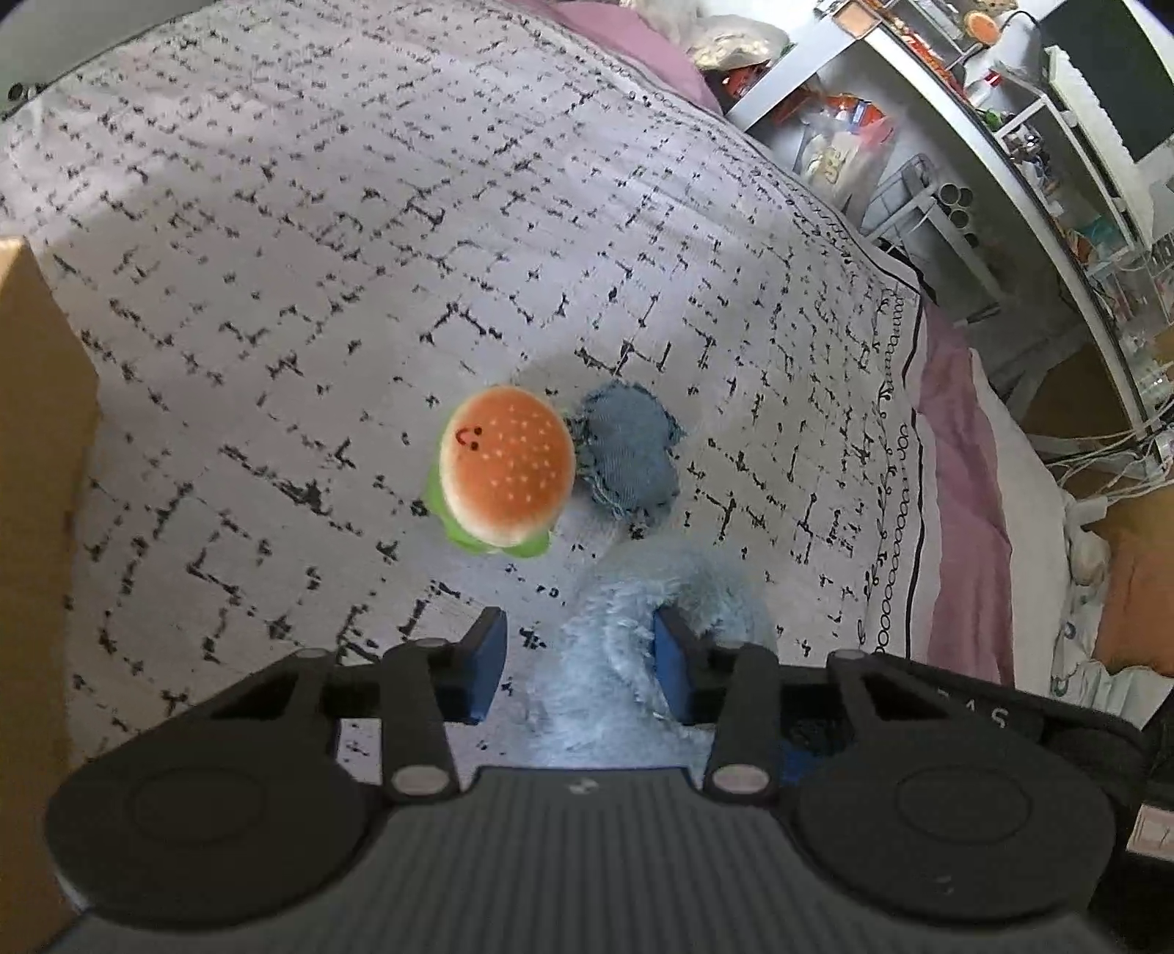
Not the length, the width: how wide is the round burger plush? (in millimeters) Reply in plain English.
It measures about 49 mm.
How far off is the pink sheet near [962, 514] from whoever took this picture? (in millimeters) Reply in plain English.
Maybe 390 mm.
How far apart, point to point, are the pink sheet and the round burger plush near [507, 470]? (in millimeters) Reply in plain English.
Roughly 411 mm.
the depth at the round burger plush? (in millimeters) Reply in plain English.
It's about 182 mm away.
